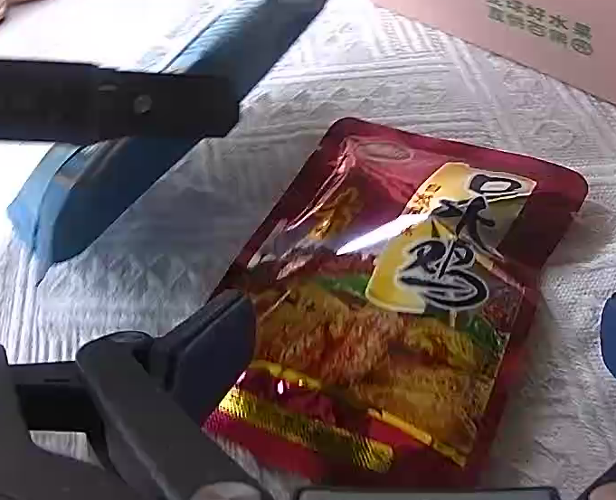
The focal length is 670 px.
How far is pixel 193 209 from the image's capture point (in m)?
0.251

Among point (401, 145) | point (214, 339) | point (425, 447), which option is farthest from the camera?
point (401, 145)

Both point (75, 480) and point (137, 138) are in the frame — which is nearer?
point (75, 480)

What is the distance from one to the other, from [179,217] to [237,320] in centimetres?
13.1

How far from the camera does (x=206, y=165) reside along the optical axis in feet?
0.871

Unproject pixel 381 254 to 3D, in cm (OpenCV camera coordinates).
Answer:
(2.2, 0.1, 19.9)

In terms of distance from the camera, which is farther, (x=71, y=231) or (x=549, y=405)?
(x=71, y=231)

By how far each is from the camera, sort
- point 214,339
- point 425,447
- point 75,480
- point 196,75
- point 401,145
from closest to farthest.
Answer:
1. point 75,480
2. point 214,339
3. point 425,447
4. point 196,75
5. point 401,145

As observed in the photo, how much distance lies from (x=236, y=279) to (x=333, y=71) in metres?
0.112

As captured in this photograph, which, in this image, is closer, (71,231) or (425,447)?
(425,447)

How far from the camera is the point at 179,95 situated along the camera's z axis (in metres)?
0.186

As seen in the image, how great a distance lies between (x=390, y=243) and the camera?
0.201 m

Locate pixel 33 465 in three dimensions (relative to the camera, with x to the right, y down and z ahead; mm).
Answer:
(-28, 22, 62)

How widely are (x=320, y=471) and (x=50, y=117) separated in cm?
10.8

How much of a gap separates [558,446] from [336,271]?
8.1 cm

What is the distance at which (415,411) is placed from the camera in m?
0.168

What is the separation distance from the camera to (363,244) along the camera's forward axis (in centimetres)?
20.5

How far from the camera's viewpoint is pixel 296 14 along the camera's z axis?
212mm

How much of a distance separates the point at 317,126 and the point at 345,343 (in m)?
0.110

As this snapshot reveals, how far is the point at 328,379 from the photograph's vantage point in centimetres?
17.8

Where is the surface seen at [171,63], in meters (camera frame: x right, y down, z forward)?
(-0.047, -0.061, 0.218)

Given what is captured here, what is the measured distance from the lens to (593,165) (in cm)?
22.1

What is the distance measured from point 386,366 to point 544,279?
60 millimetres
